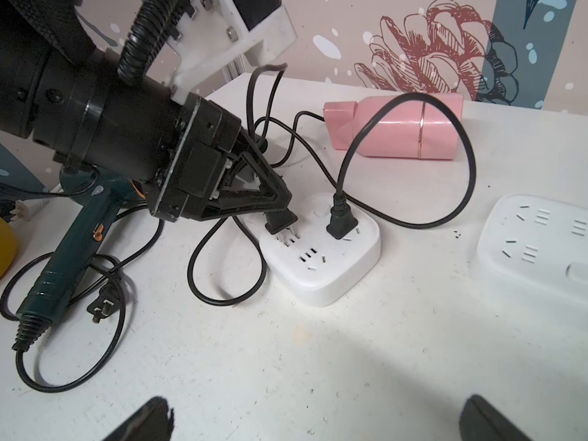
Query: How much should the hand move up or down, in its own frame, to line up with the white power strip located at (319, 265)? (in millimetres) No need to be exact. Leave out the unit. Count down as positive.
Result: 41
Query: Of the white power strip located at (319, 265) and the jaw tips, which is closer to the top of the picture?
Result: the white power strip located at (319, 265)
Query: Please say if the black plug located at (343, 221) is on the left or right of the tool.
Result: right
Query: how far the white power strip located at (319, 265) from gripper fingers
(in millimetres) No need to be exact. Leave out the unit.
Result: 162
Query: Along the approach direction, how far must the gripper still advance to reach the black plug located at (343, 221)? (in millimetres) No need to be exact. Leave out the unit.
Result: 179
